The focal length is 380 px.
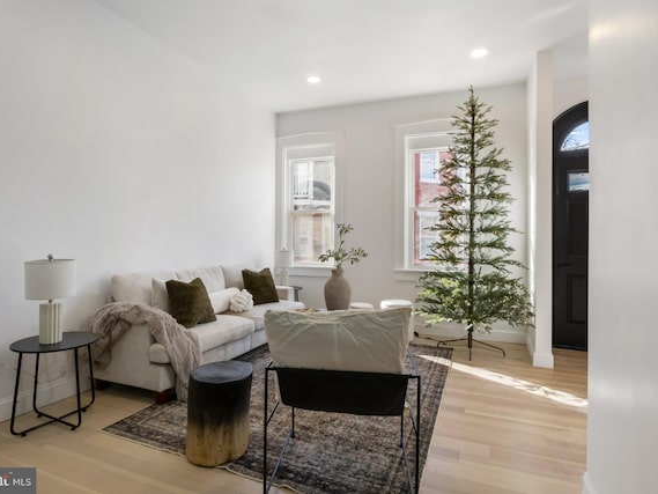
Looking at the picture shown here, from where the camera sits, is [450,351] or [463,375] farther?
[450,351]

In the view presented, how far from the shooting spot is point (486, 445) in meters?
2.26

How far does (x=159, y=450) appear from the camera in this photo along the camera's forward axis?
7.11ft

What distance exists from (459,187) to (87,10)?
160 inches

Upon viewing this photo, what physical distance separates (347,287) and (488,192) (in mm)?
2004

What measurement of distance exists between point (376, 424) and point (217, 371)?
43.7 inches

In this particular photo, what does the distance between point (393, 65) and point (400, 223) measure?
6.38 feet

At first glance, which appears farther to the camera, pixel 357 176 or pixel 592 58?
pixel 357 176

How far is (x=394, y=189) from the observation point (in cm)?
511

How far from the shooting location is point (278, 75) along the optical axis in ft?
14.5

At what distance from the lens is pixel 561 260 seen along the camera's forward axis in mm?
4466

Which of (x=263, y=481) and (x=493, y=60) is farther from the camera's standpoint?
(x=493, y=60)

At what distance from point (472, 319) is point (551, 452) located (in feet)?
6.08

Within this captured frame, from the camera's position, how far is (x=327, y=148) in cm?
559

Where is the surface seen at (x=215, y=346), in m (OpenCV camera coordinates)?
(-0.96, 0.84, 3.19)

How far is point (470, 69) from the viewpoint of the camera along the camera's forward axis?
4.22 metres

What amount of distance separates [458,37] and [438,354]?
3170 mm

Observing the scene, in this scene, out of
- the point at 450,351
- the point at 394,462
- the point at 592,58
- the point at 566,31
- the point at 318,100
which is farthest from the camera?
the point at 318,100

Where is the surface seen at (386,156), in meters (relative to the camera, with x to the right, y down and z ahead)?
(0.79, -1.23, 5.17)

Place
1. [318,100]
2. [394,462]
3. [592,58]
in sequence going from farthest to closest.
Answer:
[318,100] > [394,462] > [592,58]

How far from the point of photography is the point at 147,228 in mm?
3606

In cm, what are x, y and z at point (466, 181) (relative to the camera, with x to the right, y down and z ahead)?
(160, -76, 439)

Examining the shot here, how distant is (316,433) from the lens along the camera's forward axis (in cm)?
238
